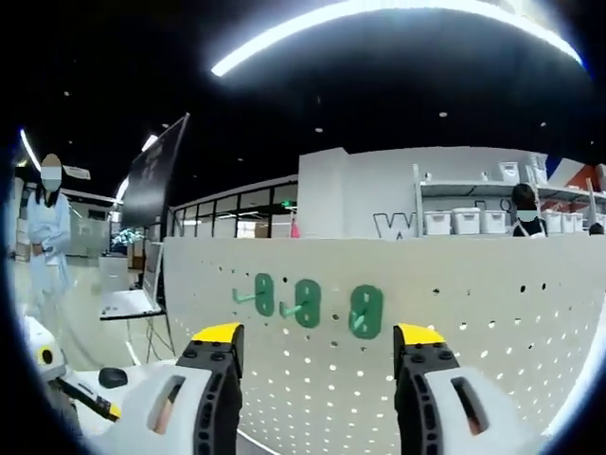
<question>does point (376, 226) sit further than 500cm away from the lens
Reply YES or NO.</question>
<answer>NO.</answer>
<question>What distance separates point (376, 226) from point (165, 203)?</question>
<answer>The distance is about 248.1cm.</answer>
<question>Tell me how far into the scene point (165, 203) sits, measured from the camera.</question>
<answer>I'd say 44.8cm.</answer>
<question>How far away from the viewer does point (270, 392) sit?</question>
<answer>18.3cm or so.</answer>
<question>quick q: point (222, 264) farther from cam than point (358, 276)? Reply YES or NO.</question>
<answer>YES.</answer>
<question>Camera-to-point (159, 206) range?</question>
<answer>Somewhere near 44.9cm.</answer>
